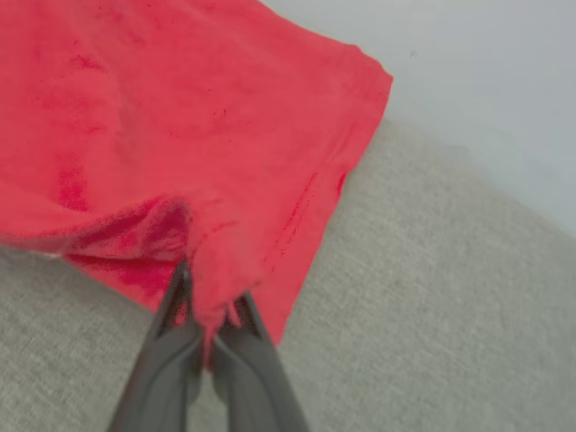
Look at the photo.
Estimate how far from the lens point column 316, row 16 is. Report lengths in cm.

Somewhere near 42.9 cm.

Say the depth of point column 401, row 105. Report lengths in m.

Somewhere near 0.454 m.

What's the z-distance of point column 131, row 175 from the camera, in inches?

6.7 in.

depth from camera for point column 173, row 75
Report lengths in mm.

About 226 mm.

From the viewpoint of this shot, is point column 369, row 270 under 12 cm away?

No.

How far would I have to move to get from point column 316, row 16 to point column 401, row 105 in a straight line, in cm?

Just about 11.4 cm.

